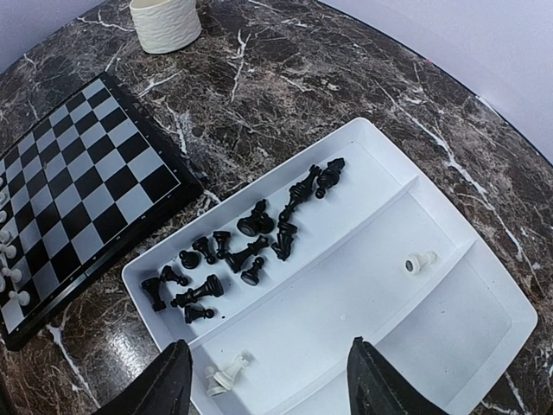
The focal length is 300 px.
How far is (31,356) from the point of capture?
0.215 metres

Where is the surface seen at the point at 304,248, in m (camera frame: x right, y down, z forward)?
(0.031, 0.035, 0.254)

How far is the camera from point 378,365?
74 millimetres

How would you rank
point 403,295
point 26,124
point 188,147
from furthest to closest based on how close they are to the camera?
point 26,124, point 188,147, point 403,295

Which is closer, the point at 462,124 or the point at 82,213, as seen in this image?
the point at 82,213

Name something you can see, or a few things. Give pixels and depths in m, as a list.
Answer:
- tray (346, 321): 0.226 m

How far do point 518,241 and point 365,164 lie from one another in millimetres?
197

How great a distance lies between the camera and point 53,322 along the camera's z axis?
23.3 centimetres

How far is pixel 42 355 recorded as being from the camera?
8.53 inches

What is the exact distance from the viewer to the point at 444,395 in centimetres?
18.9

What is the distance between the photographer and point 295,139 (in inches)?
12.14

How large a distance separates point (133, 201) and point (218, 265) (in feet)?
0.345

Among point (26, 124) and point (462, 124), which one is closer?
point (462, 124)

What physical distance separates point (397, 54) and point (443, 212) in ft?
0.884

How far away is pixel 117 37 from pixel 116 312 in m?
0.482

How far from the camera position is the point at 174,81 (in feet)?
1.190

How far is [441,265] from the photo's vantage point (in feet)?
0.783

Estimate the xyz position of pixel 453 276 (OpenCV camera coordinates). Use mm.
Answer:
(171, 63, 233)
